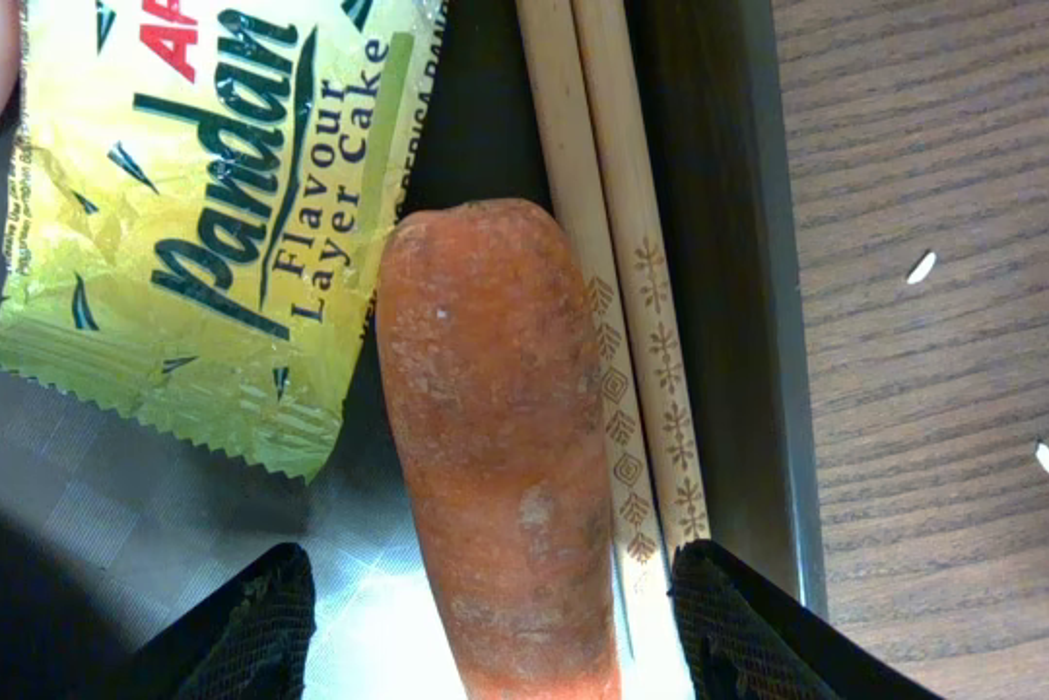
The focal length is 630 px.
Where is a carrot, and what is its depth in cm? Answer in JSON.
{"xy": [486, 349], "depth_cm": 7.1}
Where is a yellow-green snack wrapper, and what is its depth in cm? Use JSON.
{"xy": [220, 125], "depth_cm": 8.6}
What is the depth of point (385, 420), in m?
0.103
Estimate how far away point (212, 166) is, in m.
0.087
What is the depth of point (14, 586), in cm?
10.4
